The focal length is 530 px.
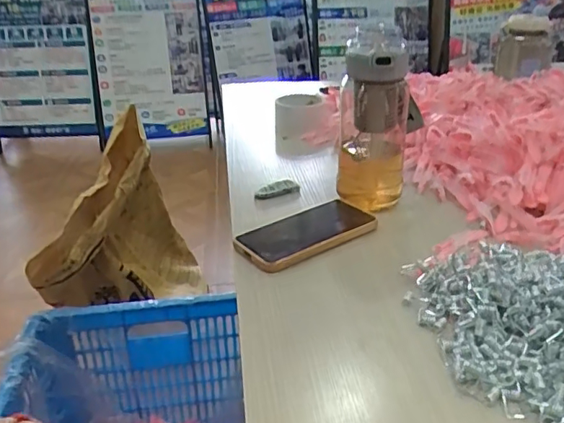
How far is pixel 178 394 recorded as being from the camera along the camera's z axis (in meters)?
1.149

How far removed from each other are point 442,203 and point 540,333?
26.2 centimetres

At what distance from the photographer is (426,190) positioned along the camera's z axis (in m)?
0.689

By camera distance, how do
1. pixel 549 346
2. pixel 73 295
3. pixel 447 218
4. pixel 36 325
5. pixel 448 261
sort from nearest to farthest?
pixel 549 346
pixel 448 261
pixel 447 218
pixel 36 325
pixel 73 295

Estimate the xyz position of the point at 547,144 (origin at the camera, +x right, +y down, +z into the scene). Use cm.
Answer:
(33.7, -8.6, 67.7)

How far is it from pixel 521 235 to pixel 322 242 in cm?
22.2

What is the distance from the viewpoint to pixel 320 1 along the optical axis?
2.492 metres

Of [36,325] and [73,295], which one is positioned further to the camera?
[73,295]

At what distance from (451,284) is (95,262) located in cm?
98.7

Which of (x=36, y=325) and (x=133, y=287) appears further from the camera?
(x=133, y=287)

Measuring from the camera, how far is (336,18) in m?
2.598

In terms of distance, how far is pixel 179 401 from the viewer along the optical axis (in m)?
1.156

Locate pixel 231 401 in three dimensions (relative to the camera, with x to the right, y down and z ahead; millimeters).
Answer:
(-111, 422, 1180)

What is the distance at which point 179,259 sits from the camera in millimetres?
1580

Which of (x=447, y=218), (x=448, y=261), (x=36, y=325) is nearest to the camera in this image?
(x=448, y=261)

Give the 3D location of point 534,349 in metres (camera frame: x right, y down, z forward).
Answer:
(0.195, 0.106, 0.411)

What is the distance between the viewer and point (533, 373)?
0.387m

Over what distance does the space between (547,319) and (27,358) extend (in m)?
0.840

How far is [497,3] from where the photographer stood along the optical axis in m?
2.421

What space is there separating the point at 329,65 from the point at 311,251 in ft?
7.616

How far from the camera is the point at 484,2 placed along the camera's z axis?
2.439m

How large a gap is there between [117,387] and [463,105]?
0.855 m

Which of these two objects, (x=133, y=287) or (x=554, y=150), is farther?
(x=133, y=287)
